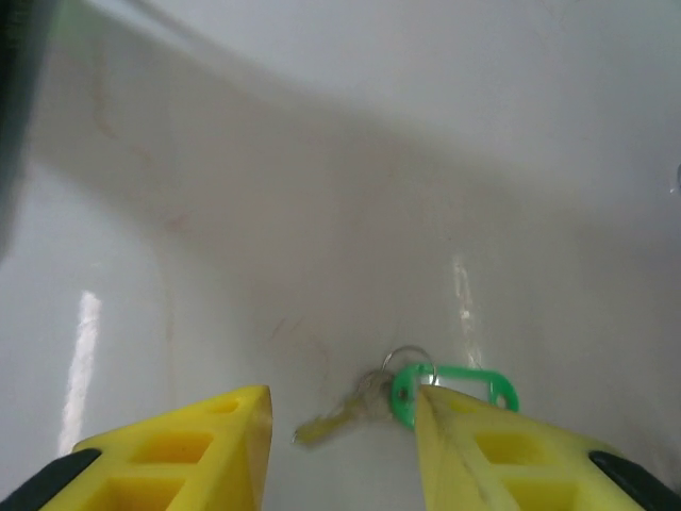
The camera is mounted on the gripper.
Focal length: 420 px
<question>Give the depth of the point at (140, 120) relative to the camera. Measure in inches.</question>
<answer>6.2 in</answer>
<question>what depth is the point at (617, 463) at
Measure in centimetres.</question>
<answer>6.0 cm</answer>
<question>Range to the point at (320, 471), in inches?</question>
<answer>5.1 in</answer>
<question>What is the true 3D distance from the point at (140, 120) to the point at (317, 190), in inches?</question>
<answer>2.8 in</answer>
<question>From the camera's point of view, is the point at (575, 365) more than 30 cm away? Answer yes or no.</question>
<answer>No</answer>
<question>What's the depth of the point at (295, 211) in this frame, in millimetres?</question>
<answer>159 mm</answer>
